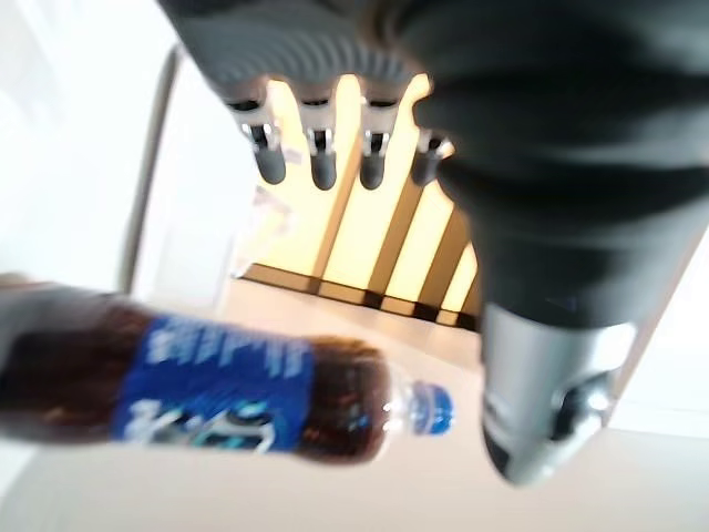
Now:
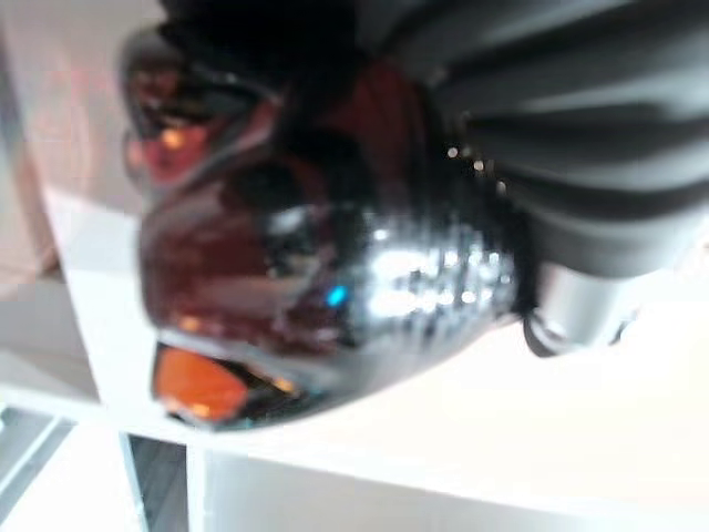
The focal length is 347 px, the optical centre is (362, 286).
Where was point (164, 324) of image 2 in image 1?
moved
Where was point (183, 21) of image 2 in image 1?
moved
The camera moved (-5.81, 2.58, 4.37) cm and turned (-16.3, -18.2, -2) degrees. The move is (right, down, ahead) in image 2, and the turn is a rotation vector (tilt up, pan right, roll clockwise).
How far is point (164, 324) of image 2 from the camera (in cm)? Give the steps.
In image 1: it moved, so can't triangulate
Estimated depth ≈ 6.3 cm
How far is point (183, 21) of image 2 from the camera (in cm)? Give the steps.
In image 1: it moved, so can't triangulate
Estimated depth ≈ 6.2 cm
